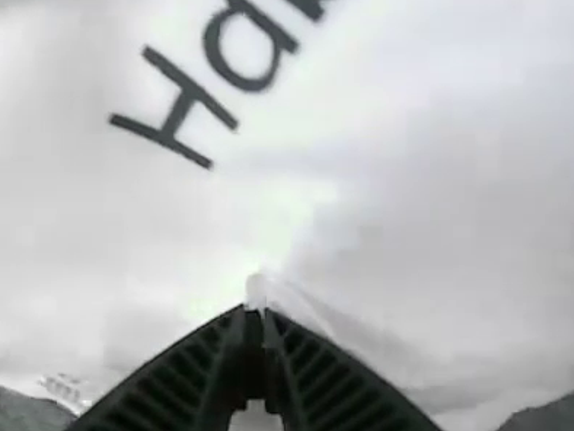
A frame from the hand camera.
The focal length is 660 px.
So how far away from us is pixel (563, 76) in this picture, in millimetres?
About 103 mm.
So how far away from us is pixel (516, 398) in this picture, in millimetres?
About 146 mm.
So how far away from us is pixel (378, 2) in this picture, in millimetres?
About 105 mm.
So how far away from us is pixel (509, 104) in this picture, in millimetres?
About 106 mm.
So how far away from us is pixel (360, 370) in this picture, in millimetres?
About 109 mm.
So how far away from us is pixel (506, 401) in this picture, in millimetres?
About 146 mm.
